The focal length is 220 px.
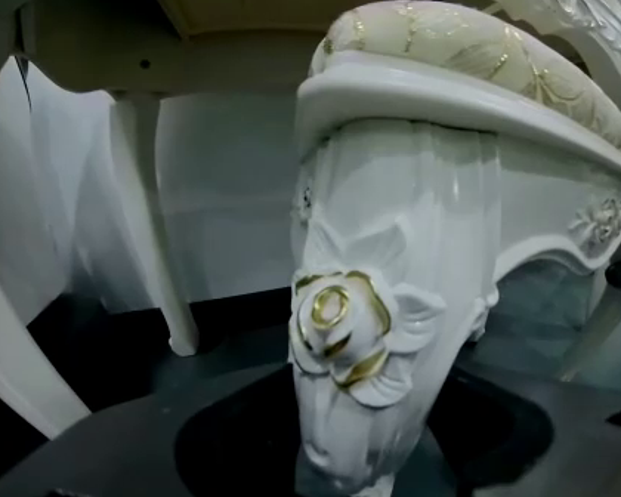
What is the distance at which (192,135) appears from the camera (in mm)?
405

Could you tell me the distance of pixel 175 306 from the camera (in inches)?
17.62

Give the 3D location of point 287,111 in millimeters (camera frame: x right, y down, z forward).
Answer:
(-55, -271, 414)

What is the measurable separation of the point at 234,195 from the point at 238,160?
0.073 metres

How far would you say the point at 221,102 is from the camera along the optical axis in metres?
0.384

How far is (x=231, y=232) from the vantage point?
49.1 centimetres

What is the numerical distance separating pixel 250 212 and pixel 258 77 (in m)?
0.265

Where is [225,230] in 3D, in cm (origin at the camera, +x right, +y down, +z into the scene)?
(-18.4, -4.0, 48.7)

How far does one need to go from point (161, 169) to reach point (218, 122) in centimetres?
14.6

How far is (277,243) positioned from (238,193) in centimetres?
13.7

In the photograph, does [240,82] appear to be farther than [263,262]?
No

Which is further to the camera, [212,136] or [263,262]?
[263,262]

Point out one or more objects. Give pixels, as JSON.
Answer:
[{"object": "rose-carved leg", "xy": [374, 318]}]

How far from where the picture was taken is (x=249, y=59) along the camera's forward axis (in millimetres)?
339

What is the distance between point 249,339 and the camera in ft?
1.731

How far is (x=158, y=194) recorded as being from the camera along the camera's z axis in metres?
0.428

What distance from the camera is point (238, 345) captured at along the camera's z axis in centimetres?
51.2

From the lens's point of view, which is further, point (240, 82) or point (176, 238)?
point (176, 238)
